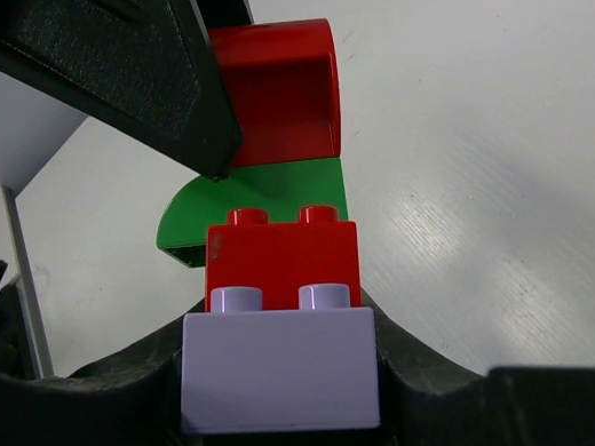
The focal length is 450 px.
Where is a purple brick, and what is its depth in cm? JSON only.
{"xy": [262, 371], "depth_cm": 8.0}
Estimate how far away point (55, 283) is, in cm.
51.3
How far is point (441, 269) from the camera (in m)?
0.295
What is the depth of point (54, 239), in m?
0.549
